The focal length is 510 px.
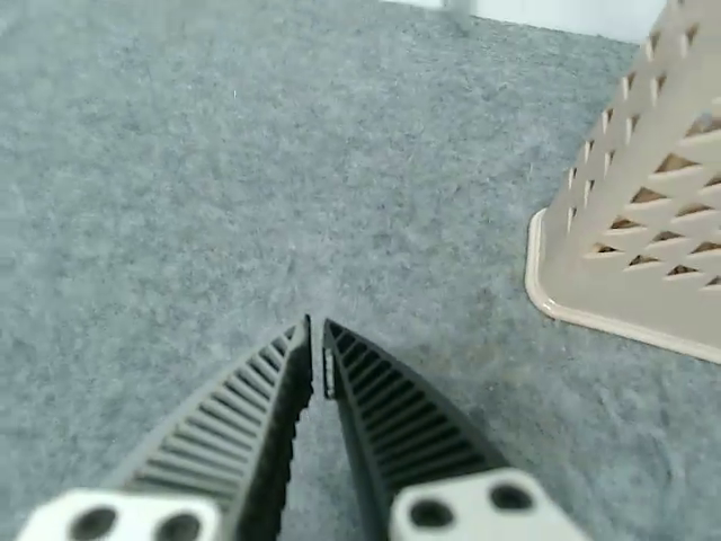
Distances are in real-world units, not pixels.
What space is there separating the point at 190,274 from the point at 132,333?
0.036 m

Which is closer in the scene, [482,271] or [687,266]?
[687,266]

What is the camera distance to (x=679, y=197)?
172 millimetres

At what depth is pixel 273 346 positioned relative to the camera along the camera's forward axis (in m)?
0.118

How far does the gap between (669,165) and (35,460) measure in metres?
0.243

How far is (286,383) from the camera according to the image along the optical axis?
0.107 metres

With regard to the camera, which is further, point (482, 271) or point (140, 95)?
point (140, 95)

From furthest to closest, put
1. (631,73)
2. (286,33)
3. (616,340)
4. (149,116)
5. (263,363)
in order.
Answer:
(286,33) > (149,116) > (616,340) > (631,73) > (263,363)

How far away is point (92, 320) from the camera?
0.711 ft

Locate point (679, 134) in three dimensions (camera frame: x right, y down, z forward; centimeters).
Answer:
(9.9, -4.2, 15.7)

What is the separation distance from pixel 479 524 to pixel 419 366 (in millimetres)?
149

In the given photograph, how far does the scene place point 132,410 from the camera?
7.78 inches

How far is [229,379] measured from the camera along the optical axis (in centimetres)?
10.5

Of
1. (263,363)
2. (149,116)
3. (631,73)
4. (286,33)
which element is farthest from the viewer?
(286,33)

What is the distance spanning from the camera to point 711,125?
6.05 inches

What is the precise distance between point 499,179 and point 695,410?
0.479 feet

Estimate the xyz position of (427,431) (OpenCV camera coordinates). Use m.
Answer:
(0.012, 0.029, 0.092)

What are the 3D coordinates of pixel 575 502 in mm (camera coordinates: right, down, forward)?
(81, 86, 191)

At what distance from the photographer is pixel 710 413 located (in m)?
0.216

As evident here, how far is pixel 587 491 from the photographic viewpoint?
194 millimetres

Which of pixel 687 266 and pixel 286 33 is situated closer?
pixel 687 266

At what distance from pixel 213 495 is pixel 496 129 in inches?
11.16

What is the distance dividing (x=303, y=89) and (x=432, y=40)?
0.114m
